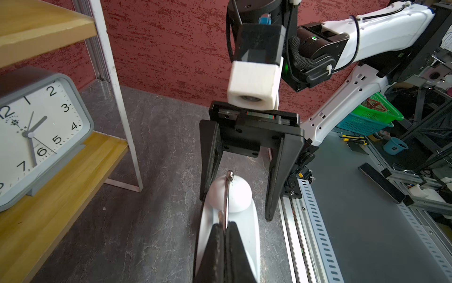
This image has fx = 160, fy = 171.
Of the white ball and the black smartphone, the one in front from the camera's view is the white ball.
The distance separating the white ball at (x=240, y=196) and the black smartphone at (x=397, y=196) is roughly 77.8 cm.
